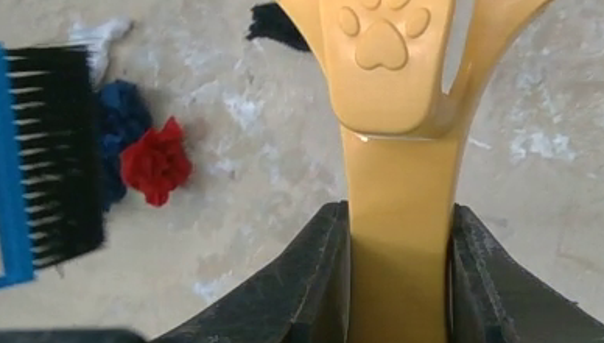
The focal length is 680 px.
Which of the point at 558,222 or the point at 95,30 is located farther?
the point at 95,30

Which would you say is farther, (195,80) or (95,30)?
(95,30)

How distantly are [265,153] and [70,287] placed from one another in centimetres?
16.3

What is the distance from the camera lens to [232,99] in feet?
1.239

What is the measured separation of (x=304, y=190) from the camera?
35.7 centimetres

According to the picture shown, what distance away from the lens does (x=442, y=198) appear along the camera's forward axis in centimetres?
11.5

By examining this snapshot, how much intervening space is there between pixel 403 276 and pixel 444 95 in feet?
0.111

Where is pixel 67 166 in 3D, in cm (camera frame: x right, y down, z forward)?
(-9.5, -0.3, 29.6)

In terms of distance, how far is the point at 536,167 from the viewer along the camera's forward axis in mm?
295

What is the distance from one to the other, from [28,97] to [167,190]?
0.386ft

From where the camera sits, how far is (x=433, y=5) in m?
0.097

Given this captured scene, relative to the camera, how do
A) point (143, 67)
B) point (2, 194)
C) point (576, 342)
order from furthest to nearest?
point (143, 67)
point (2, 194)
point (576, 342)

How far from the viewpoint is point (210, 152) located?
15.21 inches

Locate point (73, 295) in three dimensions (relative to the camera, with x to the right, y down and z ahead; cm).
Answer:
(-13.7, 7.5, 44.2)

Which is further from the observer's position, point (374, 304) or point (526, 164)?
point (526, 164)

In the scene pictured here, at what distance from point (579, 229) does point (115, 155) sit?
251 mm

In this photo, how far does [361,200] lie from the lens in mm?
118

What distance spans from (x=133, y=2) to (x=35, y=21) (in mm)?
80

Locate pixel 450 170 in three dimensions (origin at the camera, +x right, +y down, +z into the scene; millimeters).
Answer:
(25, 0, 113)

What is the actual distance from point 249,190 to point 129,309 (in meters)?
0.110

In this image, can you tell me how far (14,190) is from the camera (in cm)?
28.8

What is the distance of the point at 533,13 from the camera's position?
107 mm

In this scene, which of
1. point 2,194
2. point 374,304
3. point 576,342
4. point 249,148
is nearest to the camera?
point 576,342
